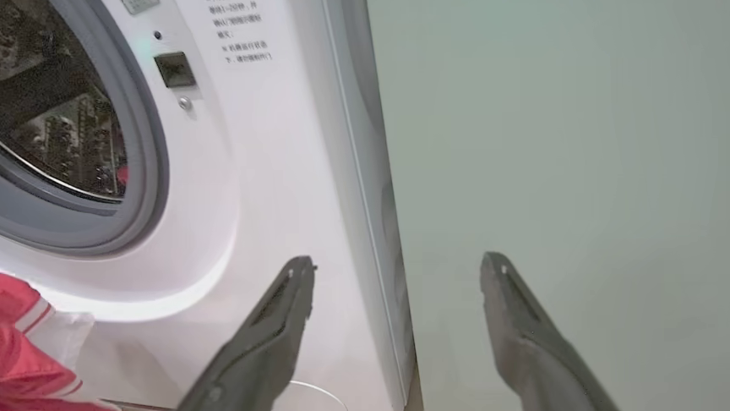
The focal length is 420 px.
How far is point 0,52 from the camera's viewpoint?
0.541 metres

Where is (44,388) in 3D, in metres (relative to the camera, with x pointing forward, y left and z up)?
(0.307, 0.232, -0.133)

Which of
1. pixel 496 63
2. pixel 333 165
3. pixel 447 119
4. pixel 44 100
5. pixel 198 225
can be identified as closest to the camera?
pixel 496 63

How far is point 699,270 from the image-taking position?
27.6 centimetres

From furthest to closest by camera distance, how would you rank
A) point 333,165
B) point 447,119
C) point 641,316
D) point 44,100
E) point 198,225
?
point 44,100, point 198,225, point 641,316, point 333,165, point 447,119

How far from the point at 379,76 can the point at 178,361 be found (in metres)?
0.426

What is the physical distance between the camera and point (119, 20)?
0.266m

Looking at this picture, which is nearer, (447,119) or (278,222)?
(447,119)

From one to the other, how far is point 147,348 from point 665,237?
527mm

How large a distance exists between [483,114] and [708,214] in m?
0.163

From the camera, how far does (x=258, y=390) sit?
0.236 ft

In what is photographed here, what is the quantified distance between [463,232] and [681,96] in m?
0.155

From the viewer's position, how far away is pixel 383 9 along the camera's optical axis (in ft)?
0.710

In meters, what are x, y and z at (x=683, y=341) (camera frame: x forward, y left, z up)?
(0.321, -0.264, -0.113)

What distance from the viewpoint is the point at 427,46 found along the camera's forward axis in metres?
0.224

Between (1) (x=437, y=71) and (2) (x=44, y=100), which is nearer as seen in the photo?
(1) (x=437, y=71)

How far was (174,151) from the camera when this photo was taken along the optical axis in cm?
32.6

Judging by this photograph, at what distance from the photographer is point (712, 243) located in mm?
261

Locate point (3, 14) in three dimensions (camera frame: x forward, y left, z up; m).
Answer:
(0.539, 0.467, 0.247)

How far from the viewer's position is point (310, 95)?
250 millimetres

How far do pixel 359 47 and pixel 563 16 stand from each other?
11.2cm

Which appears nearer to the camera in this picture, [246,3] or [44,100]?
[246,3]

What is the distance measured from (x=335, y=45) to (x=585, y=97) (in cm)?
14.5
